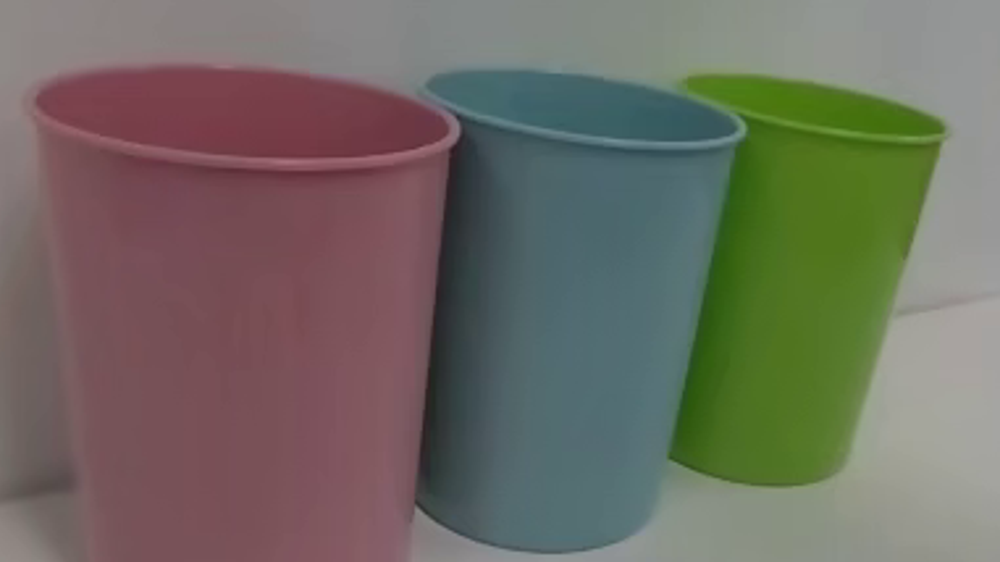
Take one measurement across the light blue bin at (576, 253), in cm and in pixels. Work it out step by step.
Actual span: about 26.5 cm
Opposite edges: (579, 548), (585, 78)
Apparent span = sqrt((585 - 579)^2 + (548 - 78)^2) = 470 px
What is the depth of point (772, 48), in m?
0.711
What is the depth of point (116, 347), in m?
0.388
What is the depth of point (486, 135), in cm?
45.6
